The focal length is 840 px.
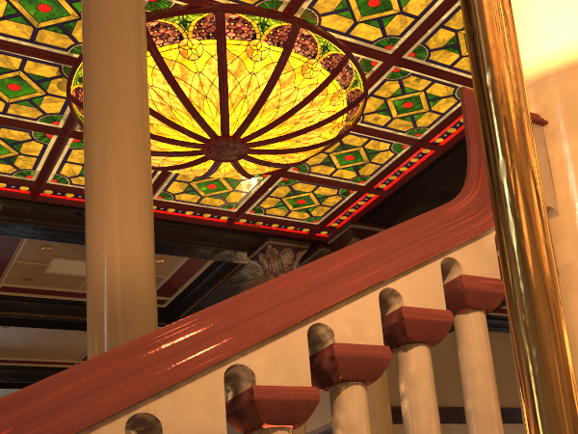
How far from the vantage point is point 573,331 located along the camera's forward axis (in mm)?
1463

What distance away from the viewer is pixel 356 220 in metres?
11.9

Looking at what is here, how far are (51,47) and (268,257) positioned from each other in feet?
14.6

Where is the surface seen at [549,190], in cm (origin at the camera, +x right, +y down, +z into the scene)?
(49, -5, 156)

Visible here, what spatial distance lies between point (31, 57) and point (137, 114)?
387 cm

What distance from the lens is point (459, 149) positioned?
33.7ft

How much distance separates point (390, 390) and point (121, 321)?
11.7 metres

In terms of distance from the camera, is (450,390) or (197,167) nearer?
(197,167)

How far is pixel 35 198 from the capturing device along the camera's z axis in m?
10.7

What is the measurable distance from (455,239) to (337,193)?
9.89m

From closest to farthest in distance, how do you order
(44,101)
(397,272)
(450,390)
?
(397,272) < (44,101) < (450,390)

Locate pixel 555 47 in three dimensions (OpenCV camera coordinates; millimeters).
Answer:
(517, -331, 1660)

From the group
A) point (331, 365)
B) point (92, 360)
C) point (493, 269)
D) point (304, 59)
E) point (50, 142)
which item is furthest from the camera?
point (50, 142)

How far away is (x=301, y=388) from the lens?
1.14m

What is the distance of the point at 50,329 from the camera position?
1536cm

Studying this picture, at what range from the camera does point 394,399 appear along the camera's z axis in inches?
605

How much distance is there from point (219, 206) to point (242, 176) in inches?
62.2

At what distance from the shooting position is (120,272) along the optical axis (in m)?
4.47

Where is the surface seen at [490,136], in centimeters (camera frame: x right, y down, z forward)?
(19, -7, 78)

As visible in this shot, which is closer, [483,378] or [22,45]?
[483,378]

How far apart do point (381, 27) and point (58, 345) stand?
10407 millimetres

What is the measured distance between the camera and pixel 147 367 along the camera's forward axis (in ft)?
3.52
